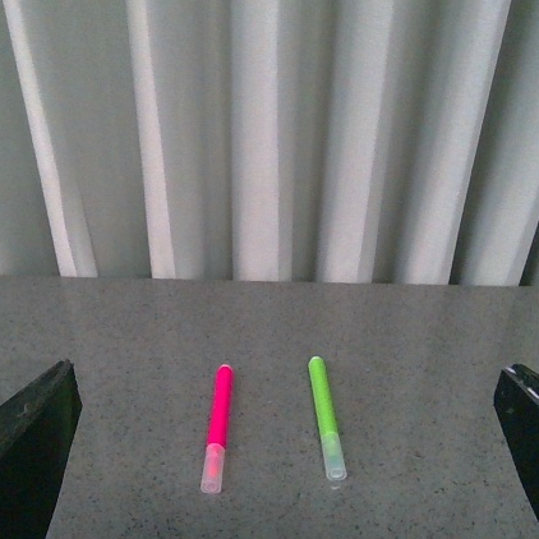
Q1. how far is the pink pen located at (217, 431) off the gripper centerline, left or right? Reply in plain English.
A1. Relative to the jaws, the side-to-side position of the pink pen located at (217, 431) is 0.025 meters left.

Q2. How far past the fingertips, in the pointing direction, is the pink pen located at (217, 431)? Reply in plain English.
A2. In the pointing direction, the distance still to close between the jaws and the pink pen located at (217, 431) is 0.219 meters.

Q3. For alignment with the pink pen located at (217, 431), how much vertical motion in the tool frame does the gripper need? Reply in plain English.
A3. On the wrist cam picture, the pink pen located at (217, 431) is away from where the fingers aim, vertically, by 0.260 meters down.

